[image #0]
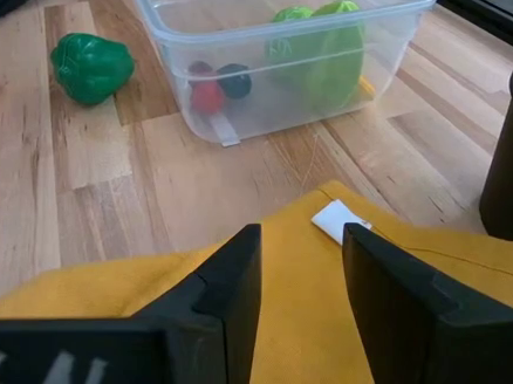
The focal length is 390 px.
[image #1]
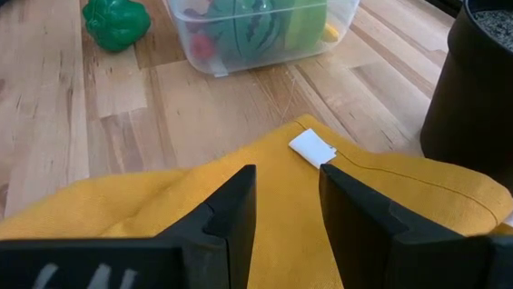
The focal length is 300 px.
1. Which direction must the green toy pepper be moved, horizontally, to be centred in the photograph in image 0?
Right
